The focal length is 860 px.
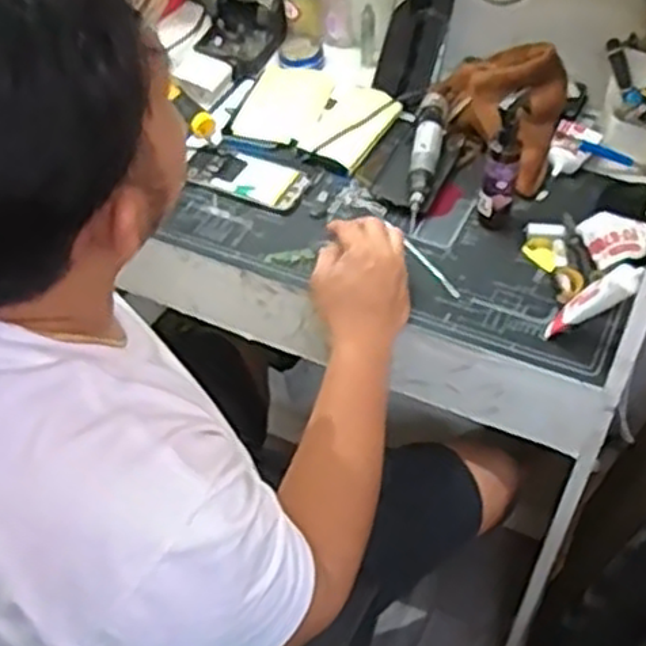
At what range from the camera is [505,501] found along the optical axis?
3.405 ft

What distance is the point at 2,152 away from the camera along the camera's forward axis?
1.424 ft

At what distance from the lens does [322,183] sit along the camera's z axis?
1.04 m

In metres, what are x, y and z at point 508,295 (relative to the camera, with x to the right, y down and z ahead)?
(0.200, -0.030, 0.920)

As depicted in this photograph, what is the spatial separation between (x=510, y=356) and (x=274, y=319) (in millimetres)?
273

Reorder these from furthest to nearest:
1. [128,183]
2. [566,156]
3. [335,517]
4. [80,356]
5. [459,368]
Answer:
[566,156] > [459,368] > [335,517] > [80,356] > [128,183]

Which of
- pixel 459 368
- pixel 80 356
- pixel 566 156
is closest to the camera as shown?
pixel 80 356

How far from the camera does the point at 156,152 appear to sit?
1.760 ft

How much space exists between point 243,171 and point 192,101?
0.485 ft

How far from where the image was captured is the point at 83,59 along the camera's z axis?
43.0cm

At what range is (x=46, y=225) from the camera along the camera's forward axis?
1.570 feet

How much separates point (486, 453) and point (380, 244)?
0.32 metres

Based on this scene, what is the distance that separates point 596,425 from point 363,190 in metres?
0.39

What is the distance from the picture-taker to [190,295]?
101.0 cm

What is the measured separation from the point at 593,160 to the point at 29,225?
2.550 feet

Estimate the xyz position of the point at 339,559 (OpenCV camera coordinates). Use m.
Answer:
(0.015, 0.211, 0.756)

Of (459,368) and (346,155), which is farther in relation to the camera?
(346,155)

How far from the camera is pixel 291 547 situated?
26.47 inches

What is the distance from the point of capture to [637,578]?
1047 millimetres

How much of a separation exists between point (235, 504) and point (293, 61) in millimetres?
785

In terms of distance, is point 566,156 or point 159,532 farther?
point 566,156

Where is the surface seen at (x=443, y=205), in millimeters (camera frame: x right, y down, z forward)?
(142, -138, 1013)
